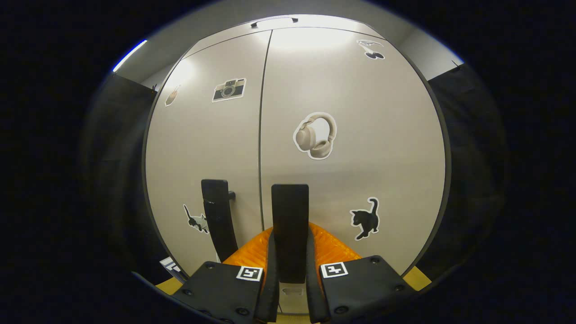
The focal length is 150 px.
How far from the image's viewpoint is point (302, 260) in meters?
0.093

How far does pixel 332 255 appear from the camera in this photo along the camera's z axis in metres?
0.073

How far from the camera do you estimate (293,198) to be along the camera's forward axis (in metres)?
0.106

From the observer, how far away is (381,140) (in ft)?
0.458

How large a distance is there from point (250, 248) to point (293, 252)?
0.115 feet

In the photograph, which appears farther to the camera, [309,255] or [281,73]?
[281,73]

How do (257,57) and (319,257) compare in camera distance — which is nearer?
(319,257)

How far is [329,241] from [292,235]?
0.029 meters

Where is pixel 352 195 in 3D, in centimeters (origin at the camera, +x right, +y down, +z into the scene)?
(6.7, 3.6, 14.0)

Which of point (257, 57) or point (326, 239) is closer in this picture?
point (326, 239)

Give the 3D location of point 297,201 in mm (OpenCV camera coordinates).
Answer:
(6, 31, 106)

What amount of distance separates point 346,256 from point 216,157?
0.171 m

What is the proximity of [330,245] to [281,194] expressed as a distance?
5.7 centimetres

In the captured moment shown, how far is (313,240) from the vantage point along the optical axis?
3.73 inches

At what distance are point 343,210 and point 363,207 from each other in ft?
0.079

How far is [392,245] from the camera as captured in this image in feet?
0.454

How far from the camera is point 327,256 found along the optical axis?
0.073 m

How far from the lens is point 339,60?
0.150 metres

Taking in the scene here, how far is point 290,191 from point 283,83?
147 mm

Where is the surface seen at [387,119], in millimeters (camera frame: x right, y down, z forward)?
(121, -64, 140)

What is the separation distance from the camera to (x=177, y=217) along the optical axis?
166 millimetres
